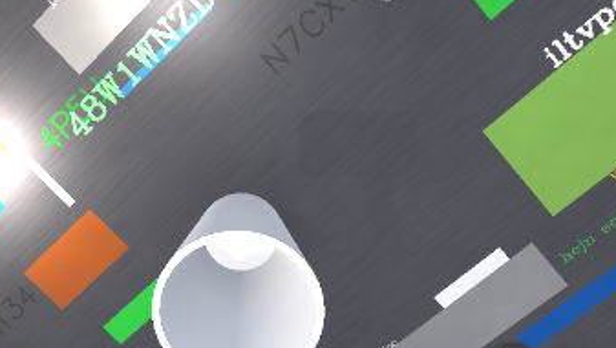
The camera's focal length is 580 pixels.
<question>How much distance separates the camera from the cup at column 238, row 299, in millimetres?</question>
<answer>302 millimetres.</answer>
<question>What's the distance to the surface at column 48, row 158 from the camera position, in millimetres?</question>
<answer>315 millimetres.</answer>
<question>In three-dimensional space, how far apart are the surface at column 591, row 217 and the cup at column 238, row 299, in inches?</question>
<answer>8.1 inches.</answer>
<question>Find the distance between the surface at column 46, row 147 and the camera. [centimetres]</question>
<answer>31.3 centimetres.</answer>
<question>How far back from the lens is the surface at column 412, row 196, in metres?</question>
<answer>0.341 metres.</answer>
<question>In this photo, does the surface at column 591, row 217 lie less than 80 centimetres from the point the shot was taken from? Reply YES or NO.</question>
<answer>YES.</answer>
